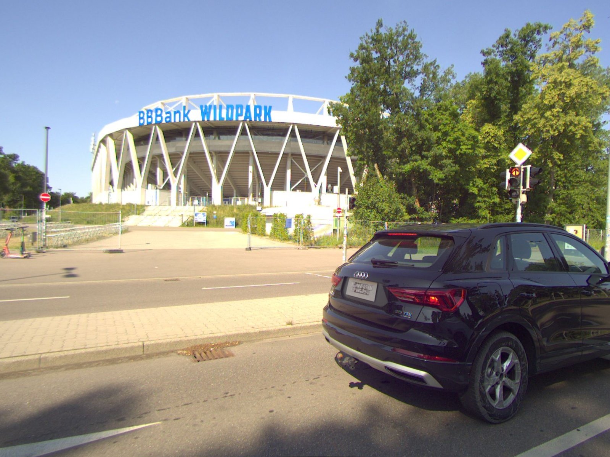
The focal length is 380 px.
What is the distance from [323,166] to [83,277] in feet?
226

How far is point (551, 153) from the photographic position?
101ft

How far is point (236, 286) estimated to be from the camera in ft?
32.2

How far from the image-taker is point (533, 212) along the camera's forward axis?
39.0 metres

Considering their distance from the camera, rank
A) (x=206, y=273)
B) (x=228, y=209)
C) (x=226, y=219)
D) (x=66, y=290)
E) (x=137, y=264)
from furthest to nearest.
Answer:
(x=228, y=209)
(x=226, y=219)
(x=137, y=264)
(x=206, y=273)
(x=66, y=290)

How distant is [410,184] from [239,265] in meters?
21.4

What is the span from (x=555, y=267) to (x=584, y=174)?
56465 mm

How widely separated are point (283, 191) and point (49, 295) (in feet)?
230

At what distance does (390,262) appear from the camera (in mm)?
3210

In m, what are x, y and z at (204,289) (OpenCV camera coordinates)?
(-2.46, 1.45, 9.35)

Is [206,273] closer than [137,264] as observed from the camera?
Yes

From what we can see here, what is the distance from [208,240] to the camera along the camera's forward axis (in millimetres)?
28268

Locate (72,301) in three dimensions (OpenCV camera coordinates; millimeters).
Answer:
(-4712, 1424, 7825)

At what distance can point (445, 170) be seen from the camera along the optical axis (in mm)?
30598

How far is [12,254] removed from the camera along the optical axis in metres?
16.1

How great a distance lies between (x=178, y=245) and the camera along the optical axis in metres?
23.2

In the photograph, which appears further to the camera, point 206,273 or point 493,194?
point 493,194

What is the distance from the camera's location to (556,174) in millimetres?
42897

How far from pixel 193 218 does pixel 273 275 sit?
5259 cm

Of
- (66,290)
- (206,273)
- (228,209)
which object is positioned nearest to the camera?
(66,290)

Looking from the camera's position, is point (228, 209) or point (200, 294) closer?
point (200, 294)

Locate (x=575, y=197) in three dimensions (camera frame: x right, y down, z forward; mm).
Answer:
(30758, -3434, 41443)

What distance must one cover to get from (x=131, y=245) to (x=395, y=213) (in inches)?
736
